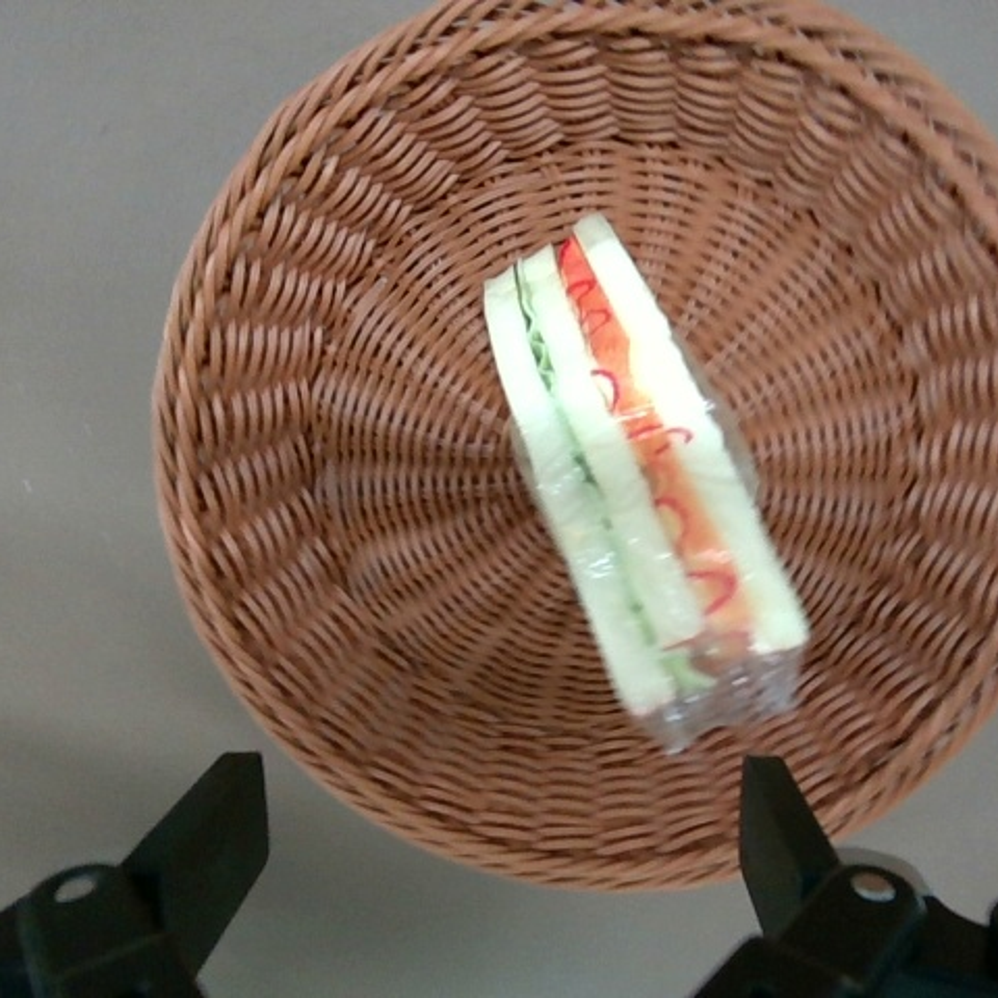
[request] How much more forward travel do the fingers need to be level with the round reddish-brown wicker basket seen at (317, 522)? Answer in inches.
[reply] 6 inches more.
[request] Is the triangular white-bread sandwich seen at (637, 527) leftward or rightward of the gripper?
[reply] Going by the photo, right.
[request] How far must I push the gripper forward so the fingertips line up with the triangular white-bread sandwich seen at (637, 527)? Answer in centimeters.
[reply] It's 4 centimeters.
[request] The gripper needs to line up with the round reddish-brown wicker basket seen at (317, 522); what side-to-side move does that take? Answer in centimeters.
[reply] Close to 8 centimeters to the left.
